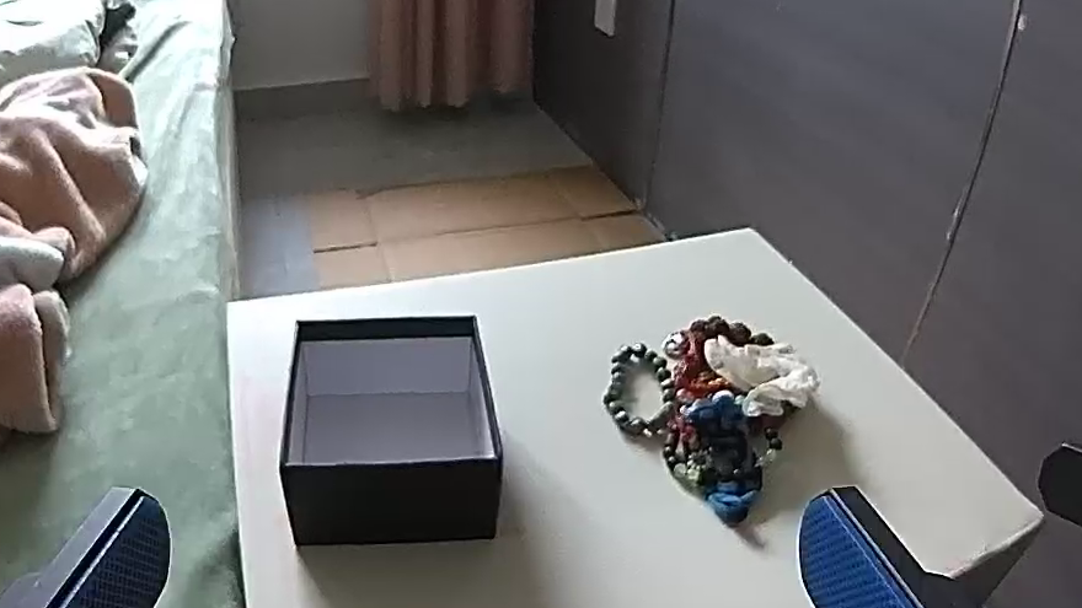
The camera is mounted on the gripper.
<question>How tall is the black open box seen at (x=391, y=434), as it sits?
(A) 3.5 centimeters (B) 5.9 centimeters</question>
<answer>B</answer>
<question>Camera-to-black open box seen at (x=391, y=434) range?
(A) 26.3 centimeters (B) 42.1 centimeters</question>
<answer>B</answer>
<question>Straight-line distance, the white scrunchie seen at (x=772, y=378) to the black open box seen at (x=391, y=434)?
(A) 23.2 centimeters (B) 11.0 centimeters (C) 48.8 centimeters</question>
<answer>A</answer>
